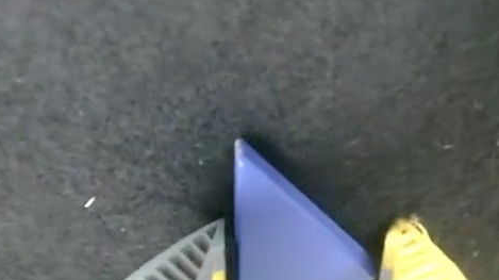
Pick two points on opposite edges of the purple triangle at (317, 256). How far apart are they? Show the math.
Real span ~ 3.1 cm
Endpoints: (234, 255), (369, 257)
Span in the image = sqrt((369 - 234)**2 + (257 - 255)**2) = 135 px
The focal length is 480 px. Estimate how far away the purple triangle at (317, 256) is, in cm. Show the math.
Distance from the camera = focal length * real span / span in the image = 480 * 3.1 / 135 = 11.0 cm
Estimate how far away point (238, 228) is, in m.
0.104
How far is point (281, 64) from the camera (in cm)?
8.8
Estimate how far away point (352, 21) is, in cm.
8.4
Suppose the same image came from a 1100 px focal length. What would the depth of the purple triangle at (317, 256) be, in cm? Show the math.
Distance from the camera = focal length * real span / span in the image = 1100 * 3.1 / 135 = 25.3 cm
